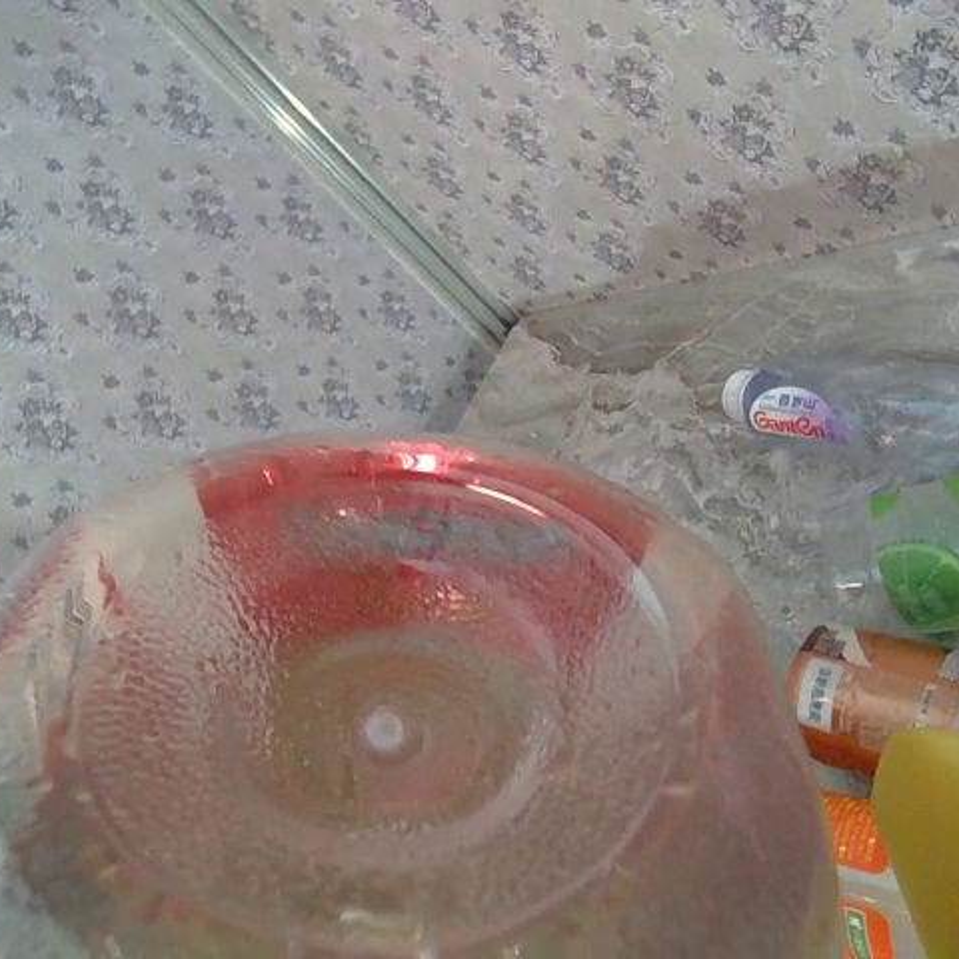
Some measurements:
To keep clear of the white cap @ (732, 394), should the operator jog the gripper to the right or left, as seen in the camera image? left
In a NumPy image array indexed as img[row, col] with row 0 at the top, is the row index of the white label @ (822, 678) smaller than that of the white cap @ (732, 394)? no
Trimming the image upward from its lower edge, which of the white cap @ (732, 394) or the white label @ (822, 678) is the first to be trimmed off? the white label
